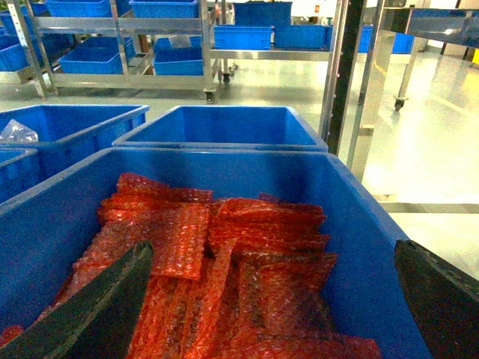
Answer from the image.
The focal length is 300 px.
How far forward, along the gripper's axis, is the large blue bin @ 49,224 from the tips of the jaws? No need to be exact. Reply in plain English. Approximately 17 cm.
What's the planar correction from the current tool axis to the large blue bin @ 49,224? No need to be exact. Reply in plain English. Shift 22 cm left and 12 cm down.
